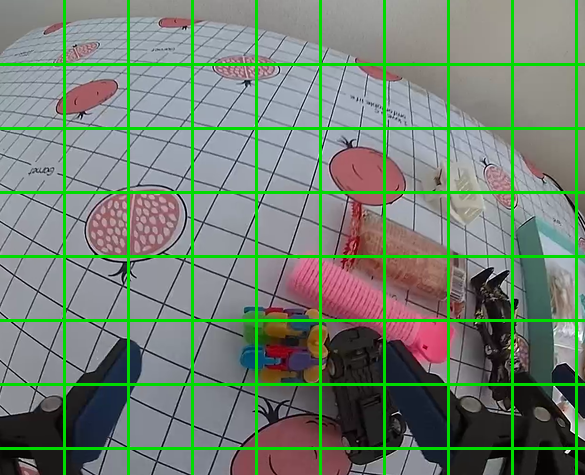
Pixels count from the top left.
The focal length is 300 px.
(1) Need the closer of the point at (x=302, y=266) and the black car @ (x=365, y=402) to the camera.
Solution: The black car @ (x=365, y=402).
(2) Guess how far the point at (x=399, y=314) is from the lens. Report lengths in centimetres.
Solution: 15.7cm or so.
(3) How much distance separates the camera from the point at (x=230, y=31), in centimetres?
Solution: About 33.0cm.
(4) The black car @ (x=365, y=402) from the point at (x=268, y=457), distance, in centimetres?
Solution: My estimate is 6.2cm.
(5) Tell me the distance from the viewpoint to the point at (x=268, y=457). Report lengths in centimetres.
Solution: About 12.9cm.
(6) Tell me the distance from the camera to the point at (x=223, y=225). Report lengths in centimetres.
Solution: Around 18.9cm.
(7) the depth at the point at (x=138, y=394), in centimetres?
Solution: The depth is 13.0cm.
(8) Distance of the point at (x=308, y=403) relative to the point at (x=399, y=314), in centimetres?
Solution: ~7.2cm
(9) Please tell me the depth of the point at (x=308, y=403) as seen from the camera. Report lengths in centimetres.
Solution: Depth: 14.8cm.
